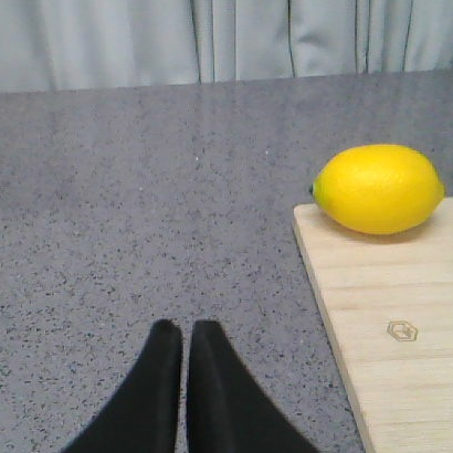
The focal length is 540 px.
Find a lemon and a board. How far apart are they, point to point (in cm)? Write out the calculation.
Lemon: at (379, 189), depth ≈ 36.9 cm
Board: at (438, 355), depth ≈ 31.5 cm
Difference across the image ≈ 9.8 cm
Depth difference = 36.9 − 31.5 = 5.4 cm
Distance = √(difference across the image² + depth difference²) = √(9.8² + 5.4²) = 11.2 cm
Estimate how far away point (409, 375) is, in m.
0.30
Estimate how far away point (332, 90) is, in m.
0.67
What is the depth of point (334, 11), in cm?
66.1
